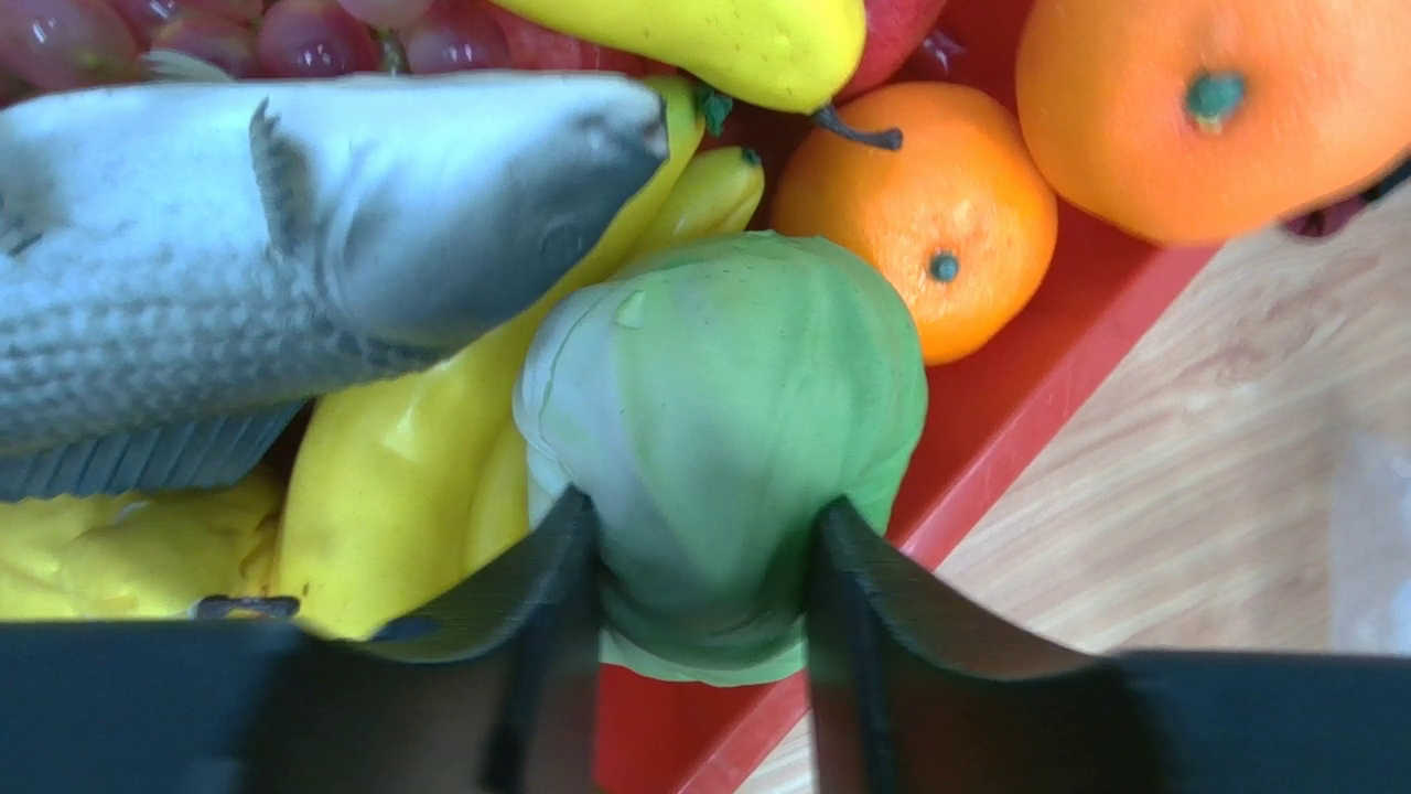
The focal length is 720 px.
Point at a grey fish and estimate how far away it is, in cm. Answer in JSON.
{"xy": [249, 265], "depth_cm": 9.8}
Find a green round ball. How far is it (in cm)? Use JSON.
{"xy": [730, 414], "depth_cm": 11.2}
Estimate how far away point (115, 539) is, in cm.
15.1
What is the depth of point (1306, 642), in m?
0.299
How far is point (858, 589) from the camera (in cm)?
8.7
